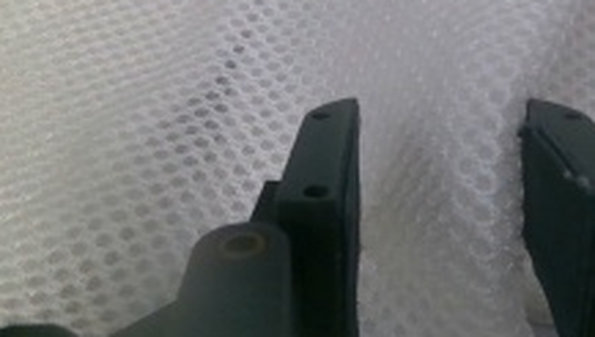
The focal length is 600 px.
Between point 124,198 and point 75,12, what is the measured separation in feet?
0.240

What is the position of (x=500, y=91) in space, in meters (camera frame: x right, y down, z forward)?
(0.035, -0.013, 0.098)

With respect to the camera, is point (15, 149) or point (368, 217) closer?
point (368, 217)

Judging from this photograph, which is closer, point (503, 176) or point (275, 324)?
point (275, 324)

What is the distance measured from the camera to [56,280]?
0.115 m

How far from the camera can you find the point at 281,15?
0.500 feet

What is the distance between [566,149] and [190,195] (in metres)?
0.073

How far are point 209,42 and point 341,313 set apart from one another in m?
0.093

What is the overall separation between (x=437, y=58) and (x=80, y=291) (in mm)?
78

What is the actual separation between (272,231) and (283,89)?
0.070 meters

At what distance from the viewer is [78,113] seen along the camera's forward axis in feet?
0.478

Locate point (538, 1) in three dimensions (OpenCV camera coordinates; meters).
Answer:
(0.049, -0.034, 0.113)

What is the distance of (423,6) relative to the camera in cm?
13.3

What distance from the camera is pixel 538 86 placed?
0.102 metres

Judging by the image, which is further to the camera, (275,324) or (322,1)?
(322,1)

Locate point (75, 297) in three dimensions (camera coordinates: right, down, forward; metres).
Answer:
(-0.038, 0.022, 0.112)

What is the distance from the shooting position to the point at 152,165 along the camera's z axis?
0.417 ft

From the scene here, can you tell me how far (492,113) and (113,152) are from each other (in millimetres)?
79

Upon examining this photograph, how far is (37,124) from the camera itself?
0.146 meters

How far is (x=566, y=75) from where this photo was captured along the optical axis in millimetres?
122

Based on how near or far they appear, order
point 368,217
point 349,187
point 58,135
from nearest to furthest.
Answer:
point 349,187 → point 368,217 → point 58,135

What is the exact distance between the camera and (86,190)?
4.97 inches

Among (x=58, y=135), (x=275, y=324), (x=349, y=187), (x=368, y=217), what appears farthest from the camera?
(x=58, y=135)
